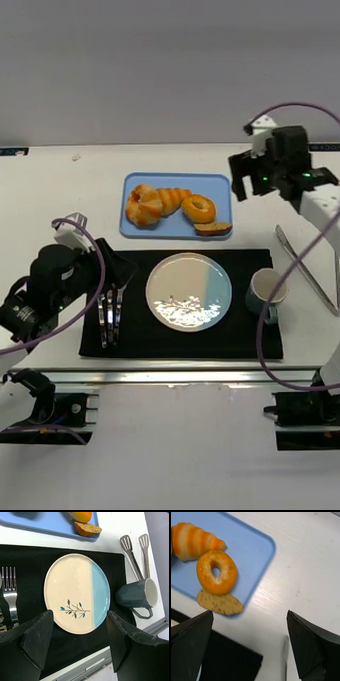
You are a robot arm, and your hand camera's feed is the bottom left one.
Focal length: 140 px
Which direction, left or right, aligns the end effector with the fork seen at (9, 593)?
left
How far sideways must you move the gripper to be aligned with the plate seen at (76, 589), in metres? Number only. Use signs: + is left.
+0.016
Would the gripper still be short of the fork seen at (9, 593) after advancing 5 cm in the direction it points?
yep
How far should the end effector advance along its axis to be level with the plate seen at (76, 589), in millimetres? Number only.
163
